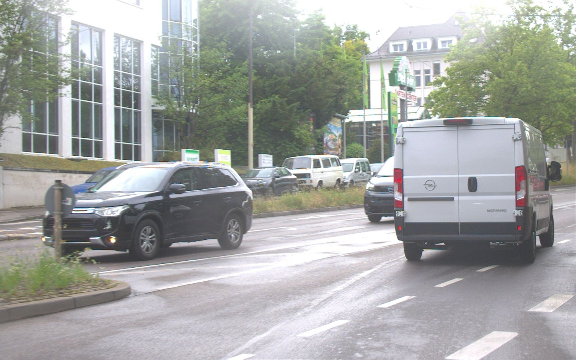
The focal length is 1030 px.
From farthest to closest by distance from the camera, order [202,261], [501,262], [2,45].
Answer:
[2,45]
[202,261]
[501,262]

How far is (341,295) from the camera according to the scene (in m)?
12.0

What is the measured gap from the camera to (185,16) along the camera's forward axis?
55917 mm

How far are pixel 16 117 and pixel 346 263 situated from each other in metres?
28.3

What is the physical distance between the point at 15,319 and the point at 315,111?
4979cm

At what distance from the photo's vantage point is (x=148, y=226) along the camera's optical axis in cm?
1666

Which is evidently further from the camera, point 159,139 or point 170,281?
point 159,139

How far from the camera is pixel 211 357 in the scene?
8.33 metres

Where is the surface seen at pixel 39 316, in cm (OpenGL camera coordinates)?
(-248, -140, -1036)

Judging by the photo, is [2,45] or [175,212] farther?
[2,45]

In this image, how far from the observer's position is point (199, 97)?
5100cm

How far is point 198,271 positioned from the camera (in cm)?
1471

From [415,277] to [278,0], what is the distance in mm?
51704

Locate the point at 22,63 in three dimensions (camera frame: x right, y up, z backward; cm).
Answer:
(-997, 427, -3898)

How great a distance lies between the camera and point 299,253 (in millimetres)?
17903

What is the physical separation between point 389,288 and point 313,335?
3551 millimetres

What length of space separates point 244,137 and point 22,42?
25363 mm

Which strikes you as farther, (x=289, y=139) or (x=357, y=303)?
(x=289, y=139)

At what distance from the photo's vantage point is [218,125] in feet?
199

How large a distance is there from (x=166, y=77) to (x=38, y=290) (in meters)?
42.4

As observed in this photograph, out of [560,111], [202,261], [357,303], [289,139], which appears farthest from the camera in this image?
[560,111]

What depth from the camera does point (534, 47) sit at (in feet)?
185

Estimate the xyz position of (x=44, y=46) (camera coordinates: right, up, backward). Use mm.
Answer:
(-8714, 4650, -37100)
